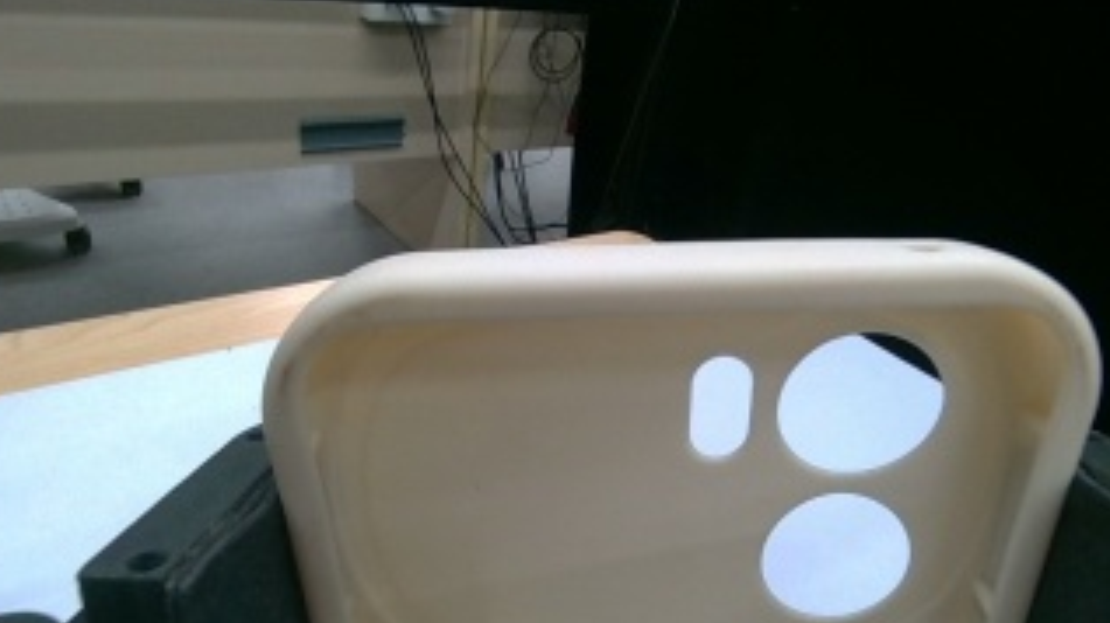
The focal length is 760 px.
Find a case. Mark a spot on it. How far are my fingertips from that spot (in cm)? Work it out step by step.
Where the fingertips would meet: at (644, 451), depth ≈ 11.4 cm
Case: at (674, 530), depth ≈ 8.4 cm
Ahead = object depth - fingertip depth = 8.4 - 11.4 = -3.0 cm
Right of the fingertips ≈ 0.1 cm
Down from the fingertips ≈ 0.7 cm
Distance = √(ahead² + right² + down²) = √((-3.0)² + 0.1² + 0.7²) = 3.1 cm
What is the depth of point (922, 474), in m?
0.084
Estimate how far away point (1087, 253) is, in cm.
106.6
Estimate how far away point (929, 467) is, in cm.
8.4
